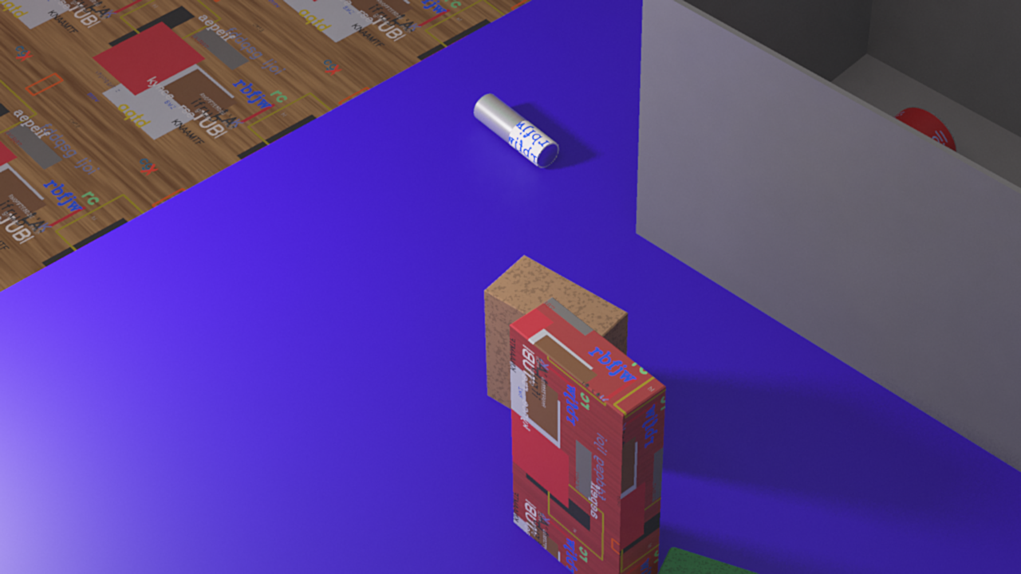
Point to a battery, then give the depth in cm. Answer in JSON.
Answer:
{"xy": [516, 131], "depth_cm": 179.2}

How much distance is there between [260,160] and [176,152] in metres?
1.102

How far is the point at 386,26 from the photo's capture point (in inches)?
119.49

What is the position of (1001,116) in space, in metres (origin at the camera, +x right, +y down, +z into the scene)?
(0.352, -0.122, 1.805)

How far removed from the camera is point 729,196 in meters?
1.646

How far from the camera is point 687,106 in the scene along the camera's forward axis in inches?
63.95

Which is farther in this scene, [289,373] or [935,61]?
[935,61]

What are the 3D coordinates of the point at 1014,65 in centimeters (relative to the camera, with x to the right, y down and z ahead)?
(35.3, -15.5, 176.8)

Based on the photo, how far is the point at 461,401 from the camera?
5.374 feet

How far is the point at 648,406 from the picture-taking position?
140.3 cm

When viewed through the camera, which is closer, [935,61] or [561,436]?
[561,436]

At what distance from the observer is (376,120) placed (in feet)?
6.004

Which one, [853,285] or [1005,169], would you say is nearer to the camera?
[853,285]

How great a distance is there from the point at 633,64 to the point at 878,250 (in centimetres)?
36.1

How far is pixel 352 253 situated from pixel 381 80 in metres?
1.253

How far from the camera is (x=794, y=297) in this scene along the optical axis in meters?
1.657

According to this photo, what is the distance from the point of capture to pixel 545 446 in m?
1.480

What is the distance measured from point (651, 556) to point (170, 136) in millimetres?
1513
